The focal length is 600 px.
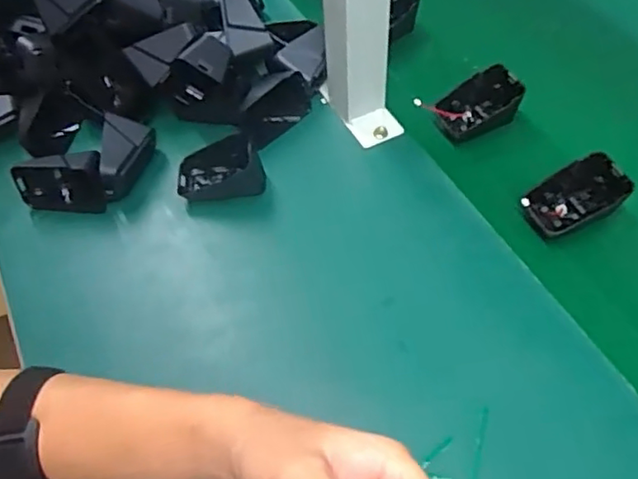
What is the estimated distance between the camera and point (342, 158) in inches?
20.33

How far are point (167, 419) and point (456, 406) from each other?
0.186 metres

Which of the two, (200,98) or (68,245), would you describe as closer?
(68,245)

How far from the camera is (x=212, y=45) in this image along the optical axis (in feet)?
1.647

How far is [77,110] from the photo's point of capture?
534 mm

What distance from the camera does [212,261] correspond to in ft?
1.515

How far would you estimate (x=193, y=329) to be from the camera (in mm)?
432

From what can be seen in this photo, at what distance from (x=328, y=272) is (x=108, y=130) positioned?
214mm

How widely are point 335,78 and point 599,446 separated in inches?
14.17

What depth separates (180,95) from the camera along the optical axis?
0.545 m

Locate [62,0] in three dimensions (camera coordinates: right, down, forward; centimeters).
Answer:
(-20.6, -19.2, 47.9)

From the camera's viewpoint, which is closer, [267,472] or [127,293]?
[267,472]

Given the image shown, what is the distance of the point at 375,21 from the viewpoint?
1.546 ft

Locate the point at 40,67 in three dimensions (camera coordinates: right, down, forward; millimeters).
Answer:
(-240, -148, 514)

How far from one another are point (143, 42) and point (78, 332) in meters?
0.241

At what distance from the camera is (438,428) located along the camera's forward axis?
0.384m

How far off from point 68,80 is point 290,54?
19.7 cm

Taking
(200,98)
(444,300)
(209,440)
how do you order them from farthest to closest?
(200,98), (444,300), (209,440)

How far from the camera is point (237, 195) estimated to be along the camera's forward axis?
19.36 inches

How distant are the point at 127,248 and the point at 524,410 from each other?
0.314 m

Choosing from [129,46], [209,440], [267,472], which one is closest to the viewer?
[267,472]

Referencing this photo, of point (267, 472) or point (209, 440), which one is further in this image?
point (209, 440)

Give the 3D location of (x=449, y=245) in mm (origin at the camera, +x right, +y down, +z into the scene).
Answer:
(100, 5, 458)
